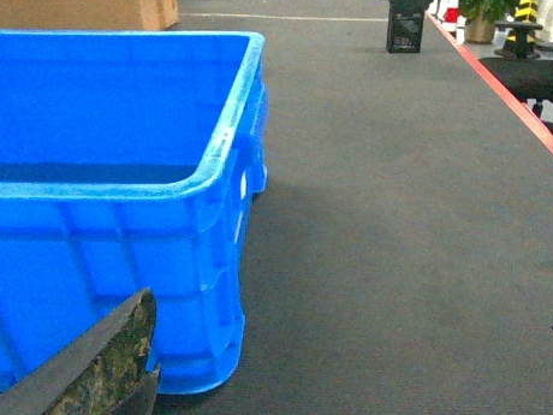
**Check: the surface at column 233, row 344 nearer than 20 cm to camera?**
No.

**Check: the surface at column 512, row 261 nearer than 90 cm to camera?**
Yes.

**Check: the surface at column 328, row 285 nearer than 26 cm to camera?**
No.

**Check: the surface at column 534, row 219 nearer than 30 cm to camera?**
No.

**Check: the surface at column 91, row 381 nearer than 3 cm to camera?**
No.

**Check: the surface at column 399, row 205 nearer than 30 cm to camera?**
No.

